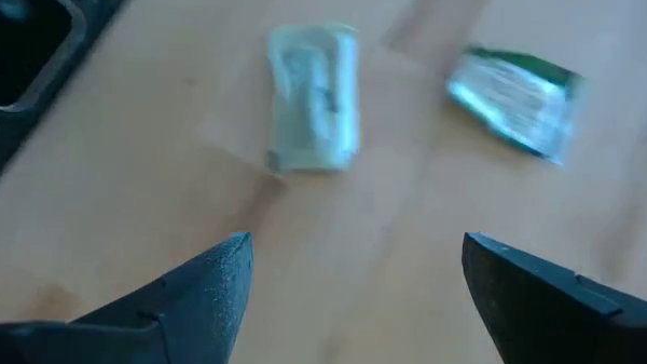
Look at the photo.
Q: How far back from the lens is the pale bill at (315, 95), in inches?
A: 5.6 in.
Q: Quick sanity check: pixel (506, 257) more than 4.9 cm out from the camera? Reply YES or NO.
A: YES.
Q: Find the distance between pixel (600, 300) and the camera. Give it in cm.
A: I'd estimate 6.4 cm.
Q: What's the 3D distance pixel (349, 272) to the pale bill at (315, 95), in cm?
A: About 7.1 cm, straight-line.
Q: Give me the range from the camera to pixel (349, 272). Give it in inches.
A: About 5.2 in from the camera.
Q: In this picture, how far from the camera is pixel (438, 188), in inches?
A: Somewhere near 5.6 in.
